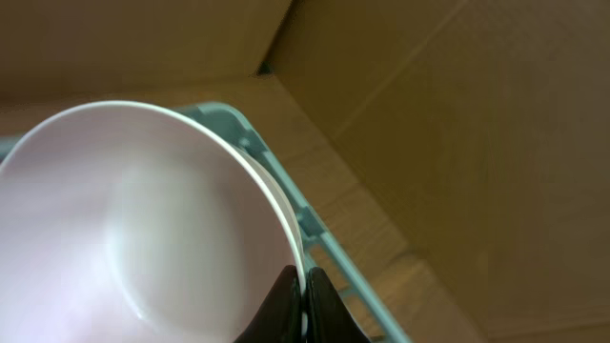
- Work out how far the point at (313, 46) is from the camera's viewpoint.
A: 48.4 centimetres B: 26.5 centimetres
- A
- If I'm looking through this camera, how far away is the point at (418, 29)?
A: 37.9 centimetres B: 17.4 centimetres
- A
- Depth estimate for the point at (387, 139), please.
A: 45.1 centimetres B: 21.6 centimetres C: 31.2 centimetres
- A
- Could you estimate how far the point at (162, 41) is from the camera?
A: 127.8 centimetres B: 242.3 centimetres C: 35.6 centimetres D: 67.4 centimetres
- C
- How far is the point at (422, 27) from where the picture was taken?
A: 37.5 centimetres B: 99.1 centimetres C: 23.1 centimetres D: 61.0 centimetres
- A
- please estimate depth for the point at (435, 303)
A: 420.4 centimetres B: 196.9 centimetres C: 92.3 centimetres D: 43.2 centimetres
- D
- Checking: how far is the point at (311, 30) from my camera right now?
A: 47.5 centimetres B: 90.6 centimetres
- A
